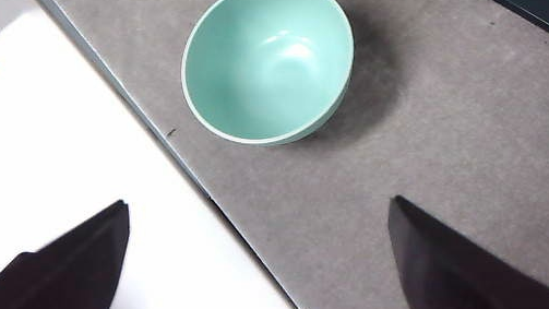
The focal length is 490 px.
Is 60 cm more than the distance from the fingertips to the bowl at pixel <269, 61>? Write 1 for yes and 0 for no.

1

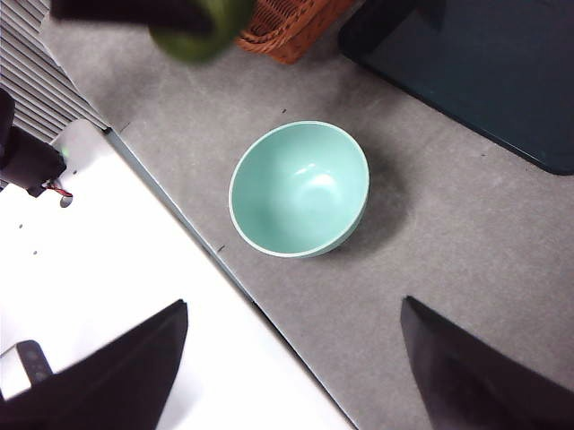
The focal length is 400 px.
Is 7.4 cm more than the distance from the fingertips to the avocado at pixel <199, 34>? Write 1 for yes and 0 for no.

0

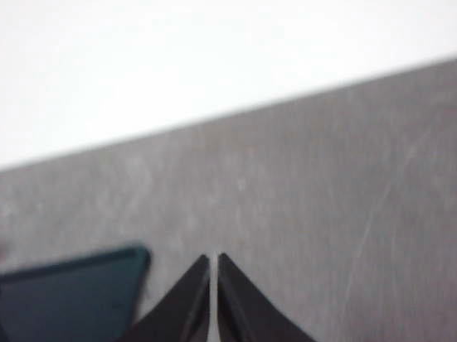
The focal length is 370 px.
Is 80 cm more than the distance from the fingertips to the flat black tray at pixel <56, 297>? Write 1 for yes and 0 for no.

1

